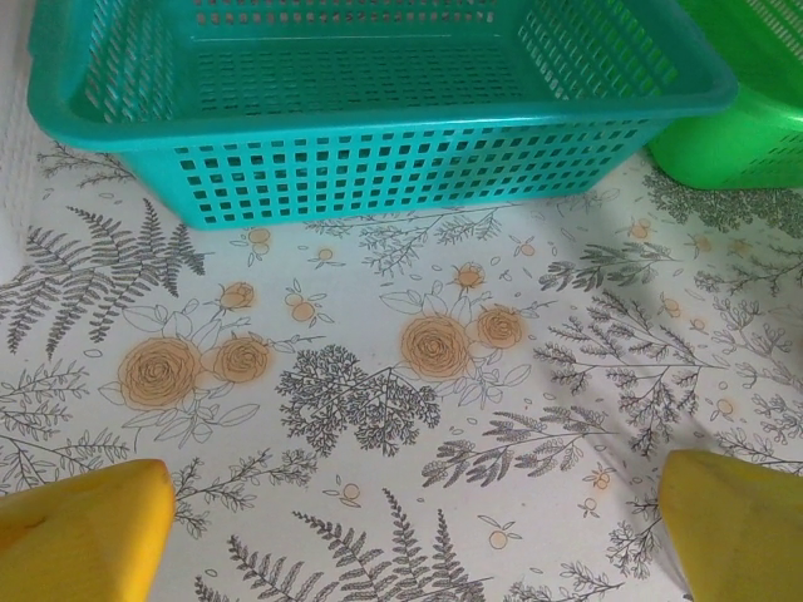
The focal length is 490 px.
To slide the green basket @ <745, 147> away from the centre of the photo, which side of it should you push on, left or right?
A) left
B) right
A)
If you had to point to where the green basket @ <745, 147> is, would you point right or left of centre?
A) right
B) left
A)
